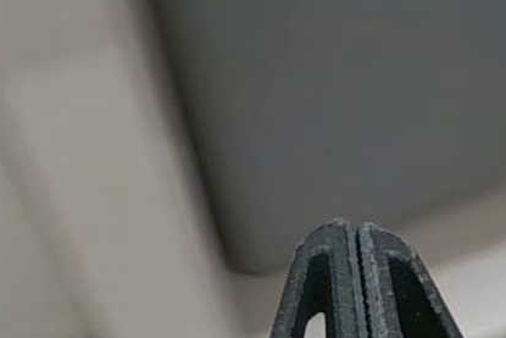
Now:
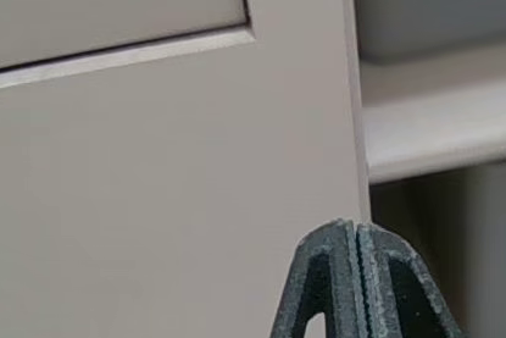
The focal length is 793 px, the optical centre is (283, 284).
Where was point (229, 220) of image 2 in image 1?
out of view
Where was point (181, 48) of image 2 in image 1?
out of view
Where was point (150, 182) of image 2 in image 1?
out of view
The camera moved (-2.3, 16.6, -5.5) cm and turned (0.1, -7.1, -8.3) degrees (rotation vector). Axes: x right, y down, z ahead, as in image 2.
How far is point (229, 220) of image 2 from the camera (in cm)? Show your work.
Same point in image 1: out of view, so can't triangulate
Depth ~ 52.8 cm
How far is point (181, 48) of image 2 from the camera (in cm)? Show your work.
Same point in image 1: out of view, so can't triangulate
Depth ~ 44.1 cm
